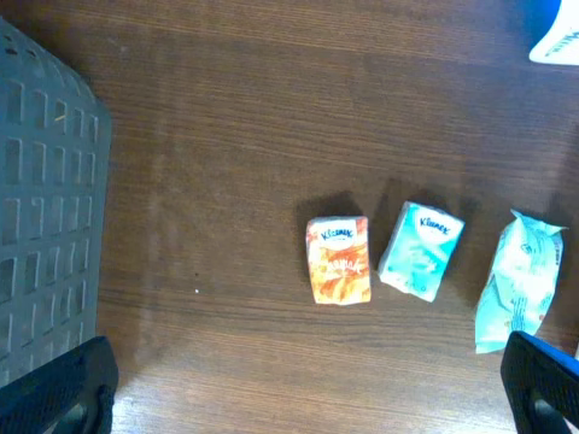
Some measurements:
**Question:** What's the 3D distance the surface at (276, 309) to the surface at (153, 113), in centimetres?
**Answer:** 22.1 cm

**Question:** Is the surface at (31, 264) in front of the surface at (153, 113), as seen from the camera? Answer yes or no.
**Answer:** yes

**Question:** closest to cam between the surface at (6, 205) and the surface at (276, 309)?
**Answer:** the surface at (6, 205)

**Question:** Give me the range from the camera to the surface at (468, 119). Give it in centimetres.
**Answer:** 35.2 cm

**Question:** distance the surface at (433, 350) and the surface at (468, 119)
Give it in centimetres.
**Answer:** 21.9 cm

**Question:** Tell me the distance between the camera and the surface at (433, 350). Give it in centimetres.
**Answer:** 36.5 cm

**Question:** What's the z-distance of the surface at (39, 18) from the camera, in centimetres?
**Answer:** 39.0 cm

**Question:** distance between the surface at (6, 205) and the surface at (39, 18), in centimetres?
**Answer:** 24.4 cm

